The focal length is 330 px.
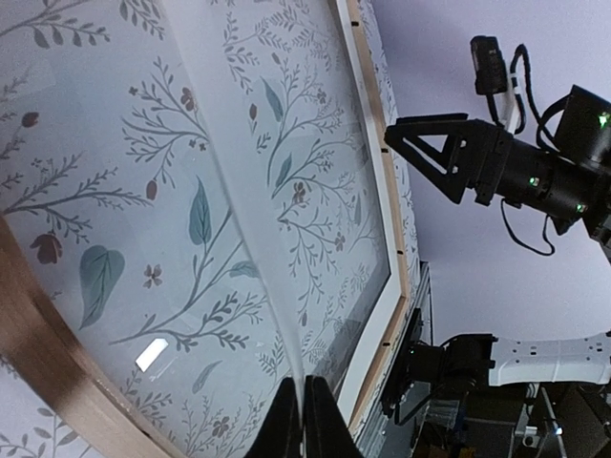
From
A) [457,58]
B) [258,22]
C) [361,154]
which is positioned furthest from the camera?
[457,58]

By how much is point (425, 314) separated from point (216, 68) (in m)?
0.62

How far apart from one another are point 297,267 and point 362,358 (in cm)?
15.1

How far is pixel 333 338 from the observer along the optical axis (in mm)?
278

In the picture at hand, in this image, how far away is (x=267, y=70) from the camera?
0.644ft

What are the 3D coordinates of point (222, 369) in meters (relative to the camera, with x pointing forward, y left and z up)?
(0.166, 0.045, -0.081)

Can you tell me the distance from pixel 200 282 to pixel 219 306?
0.02m

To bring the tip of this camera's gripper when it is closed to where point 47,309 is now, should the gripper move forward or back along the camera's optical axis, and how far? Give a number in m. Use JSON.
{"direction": "back", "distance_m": 0.018}

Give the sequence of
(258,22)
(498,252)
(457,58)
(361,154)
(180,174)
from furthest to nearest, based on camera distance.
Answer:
(498,252)
(457,58)
(361,154)
(258,22)
(180,174)

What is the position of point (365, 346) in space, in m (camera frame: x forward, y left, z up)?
(0.319, -0.065, -0.128)

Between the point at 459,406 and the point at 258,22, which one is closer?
the point at 258,22

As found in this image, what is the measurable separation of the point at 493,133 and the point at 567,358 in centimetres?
38.0

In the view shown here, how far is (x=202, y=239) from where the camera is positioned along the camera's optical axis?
0.16 m

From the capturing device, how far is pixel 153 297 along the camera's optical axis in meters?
0.13

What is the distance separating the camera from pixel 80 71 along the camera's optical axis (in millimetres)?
97

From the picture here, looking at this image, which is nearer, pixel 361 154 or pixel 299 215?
pixel 299 215

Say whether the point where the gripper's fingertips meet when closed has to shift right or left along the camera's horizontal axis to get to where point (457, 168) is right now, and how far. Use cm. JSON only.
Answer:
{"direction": "right", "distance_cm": 12.1}

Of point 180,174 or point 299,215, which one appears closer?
point 180,174

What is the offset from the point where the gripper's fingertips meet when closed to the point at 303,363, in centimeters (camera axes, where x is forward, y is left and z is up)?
(14.2, 0.0, -5.5)

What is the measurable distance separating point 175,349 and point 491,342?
18.30 inches

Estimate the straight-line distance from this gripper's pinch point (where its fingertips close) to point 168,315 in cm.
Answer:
7.7

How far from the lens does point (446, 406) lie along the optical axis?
0.74 metres

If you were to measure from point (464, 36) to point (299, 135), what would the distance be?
0.36m

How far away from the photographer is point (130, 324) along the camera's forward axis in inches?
4.75

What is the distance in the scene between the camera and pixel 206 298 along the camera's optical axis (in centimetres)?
15.8

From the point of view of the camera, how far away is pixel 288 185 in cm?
21.8

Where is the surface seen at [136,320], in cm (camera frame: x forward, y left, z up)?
(12.4, 7.1, -4.1)
